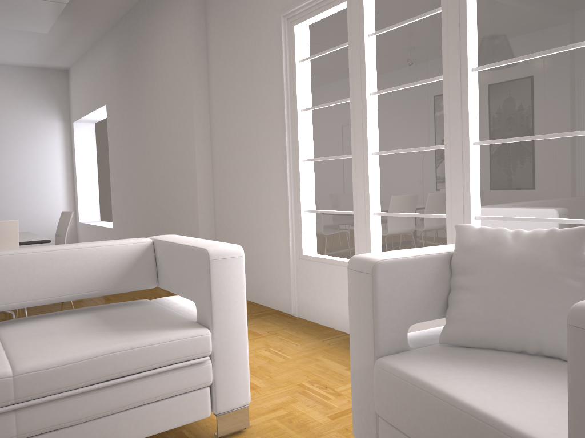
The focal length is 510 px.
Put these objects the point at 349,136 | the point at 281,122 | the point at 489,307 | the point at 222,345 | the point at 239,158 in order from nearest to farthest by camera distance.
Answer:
the point at 489,307 < the point at 222,345 < the point at 349,136 < the point at 281,122 < the point at 239,158

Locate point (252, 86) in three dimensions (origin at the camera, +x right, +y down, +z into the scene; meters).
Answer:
(-0.37, -1.11, 4.62)

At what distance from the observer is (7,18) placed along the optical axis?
6356 mm

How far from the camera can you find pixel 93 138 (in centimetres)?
998

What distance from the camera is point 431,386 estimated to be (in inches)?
59.6

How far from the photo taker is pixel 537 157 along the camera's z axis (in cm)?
252

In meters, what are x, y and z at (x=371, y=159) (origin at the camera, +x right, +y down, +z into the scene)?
(0.54, -0.34, 3.46)

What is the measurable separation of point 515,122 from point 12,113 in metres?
9.36

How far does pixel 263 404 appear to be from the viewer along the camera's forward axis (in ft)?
8.45

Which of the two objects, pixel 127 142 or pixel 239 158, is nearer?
pixel 239 158

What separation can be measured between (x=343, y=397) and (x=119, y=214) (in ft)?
19.1

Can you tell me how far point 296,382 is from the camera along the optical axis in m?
2.83

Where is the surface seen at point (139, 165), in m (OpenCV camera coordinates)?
(-2.03, -0.57, 6.74)

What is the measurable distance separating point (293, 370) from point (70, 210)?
8.28 m

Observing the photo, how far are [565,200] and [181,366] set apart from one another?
6.31 ft

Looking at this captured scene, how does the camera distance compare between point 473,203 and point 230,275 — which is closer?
point 230,275

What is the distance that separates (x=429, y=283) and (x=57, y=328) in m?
1.57

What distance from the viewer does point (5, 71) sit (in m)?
9.30

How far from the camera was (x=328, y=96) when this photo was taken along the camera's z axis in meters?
3.82

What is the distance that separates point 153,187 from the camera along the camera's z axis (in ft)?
20.9

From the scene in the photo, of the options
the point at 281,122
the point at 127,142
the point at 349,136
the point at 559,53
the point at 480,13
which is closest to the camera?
the point at 559,53

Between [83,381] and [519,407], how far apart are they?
1.47 m

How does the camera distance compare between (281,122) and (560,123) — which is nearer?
(560,123)
